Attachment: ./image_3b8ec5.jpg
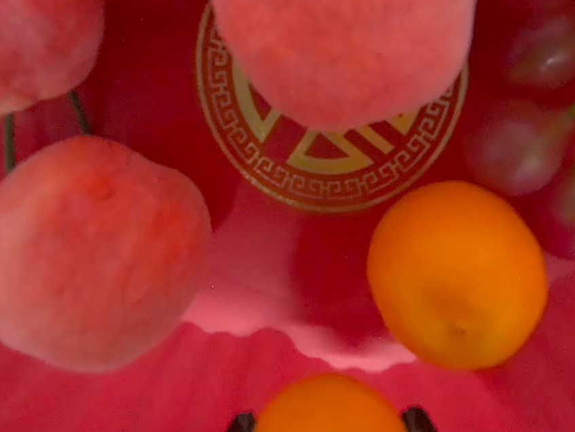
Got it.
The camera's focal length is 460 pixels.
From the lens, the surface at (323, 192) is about 103 millimeters away.
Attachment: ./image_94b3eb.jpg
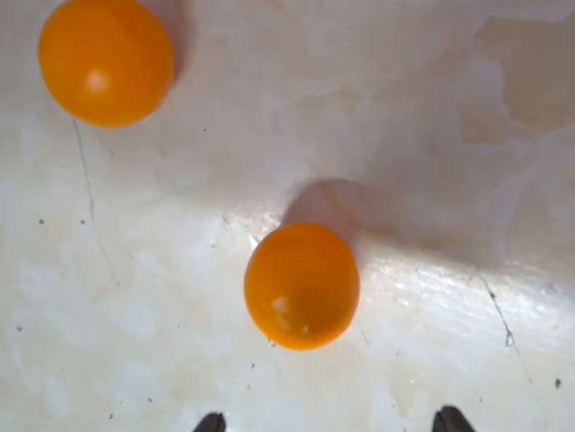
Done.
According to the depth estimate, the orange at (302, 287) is 120 millimeters from the camera.
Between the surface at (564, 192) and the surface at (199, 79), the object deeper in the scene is the surface at (199, 79).
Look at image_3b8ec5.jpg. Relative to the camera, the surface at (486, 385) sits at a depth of 101 millimeters.
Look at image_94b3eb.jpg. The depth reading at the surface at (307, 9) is 121 millimeters.
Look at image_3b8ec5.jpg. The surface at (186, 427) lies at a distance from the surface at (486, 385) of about 69 millimeters.
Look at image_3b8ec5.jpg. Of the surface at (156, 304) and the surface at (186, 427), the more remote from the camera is the surface at (186, 427).
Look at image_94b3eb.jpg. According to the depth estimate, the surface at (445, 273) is 133 millimeters from the camera.
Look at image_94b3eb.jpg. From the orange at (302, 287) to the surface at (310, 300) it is 4 millimeters.
